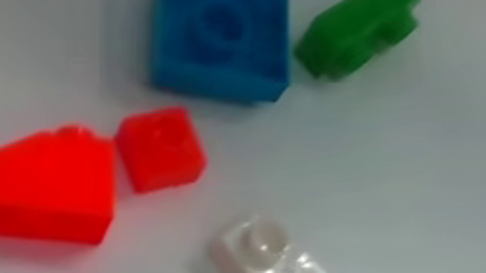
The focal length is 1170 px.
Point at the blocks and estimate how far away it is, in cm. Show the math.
Position in the image: (221, 24)
Edge pixels: (151, 19), (288, 39)
Span in the image = √((288 − 151)² + (39 − 19)²) = 138 px
True span ≈ 3.3 cm
Depth = focal length × true span ÷ span in the image = 1170 × 3.3 ÷ 138 = 28.0 cm
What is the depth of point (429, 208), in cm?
28.3
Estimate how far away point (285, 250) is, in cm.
25.8
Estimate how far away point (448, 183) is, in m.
0.287
